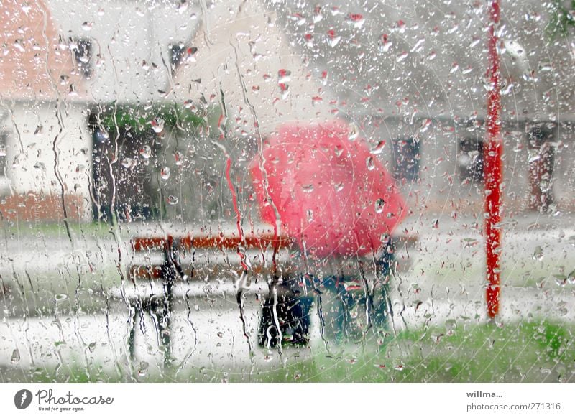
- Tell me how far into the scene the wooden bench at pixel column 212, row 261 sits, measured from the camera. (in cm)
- about 336 cm
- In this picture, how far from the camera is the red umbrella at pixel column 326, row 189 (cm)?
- about 339 cm
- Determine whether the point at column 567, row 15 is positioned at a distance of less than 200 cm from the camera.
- no
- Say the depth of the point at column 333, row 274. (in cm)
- about 339 cm
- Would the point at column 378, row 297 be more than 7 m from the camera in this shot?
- no
